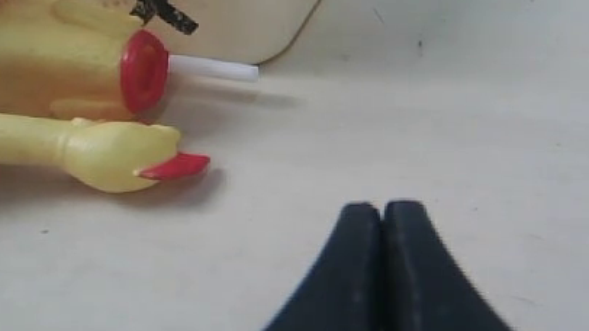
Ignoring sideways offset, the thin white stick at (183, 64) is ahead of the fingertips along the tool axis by 14.6 inches.
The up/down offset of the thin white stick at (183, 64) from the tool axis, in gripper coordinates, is 4.1 inches down.
